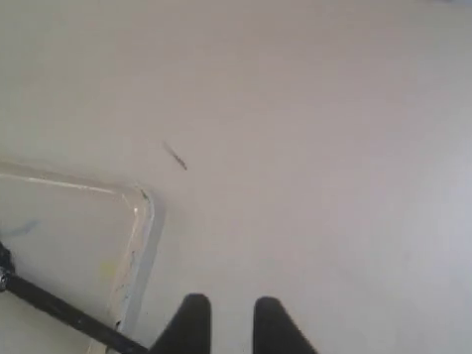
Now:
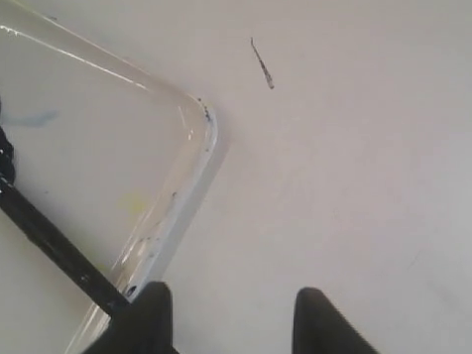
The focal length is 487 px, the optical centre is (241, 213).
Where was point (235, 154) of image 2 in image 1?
[170, 215]
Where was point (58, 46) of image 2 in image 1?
[28, 177]
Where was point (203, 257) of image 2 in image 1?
[164, 289]
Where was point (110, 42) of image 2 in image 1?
[65, 165]
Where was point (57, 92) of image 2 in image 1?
[33, 207]
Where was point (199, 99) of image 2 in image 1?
[136, 186]
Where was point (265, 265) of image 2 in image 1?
[210, 283]
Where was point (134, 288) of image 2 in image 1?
[119, 322]
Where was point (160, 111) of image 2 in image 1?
[110, 201]
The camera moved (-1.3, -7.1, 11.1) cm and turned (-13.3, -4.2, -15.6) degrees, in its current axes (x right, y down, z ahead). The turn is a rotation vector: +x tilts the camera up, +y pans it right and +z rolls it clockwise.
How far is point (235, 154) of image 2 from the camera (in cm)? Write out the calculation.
In image 1: (170, 215)
Lens distortion: small
Without the rotation = (170, 215) rotated by (13.3, 4.2, 15.6) degrees = (222, 87)
Parallax in y = 87 - 154 = -67 px
Pixels from centre = 87 - 213 = -126 px
Depth = (focal length * move down - pixels from centre * move ahead) / parallax = (487 * (-7.1) - (-126) * 11.1) / (-67) = (-3457.7 - (-1398.6)) / (-67) = -2059.1 / (-67) = 30.7 cm
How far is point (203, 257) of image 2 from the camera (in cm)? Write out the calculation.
In image 1: (164, 289)
Lens distortion: small
Without the rotation = (164, 289) rotated by (13.3, 4.2, 15.6) degrees = (198, 158)
Parallax in y = 158 - 257 = -99 px
Pixels from centre = 158 - 213 = -55 px
Depth = (focal length * move down - pixels from centre * move ahead) / parallax = (487 * (-7.1) - (-55) * 11.1) / (-99) = (-3457.7 - (-610.5)) / (-99) = -2847.2 / (-99) = 28.8 cm
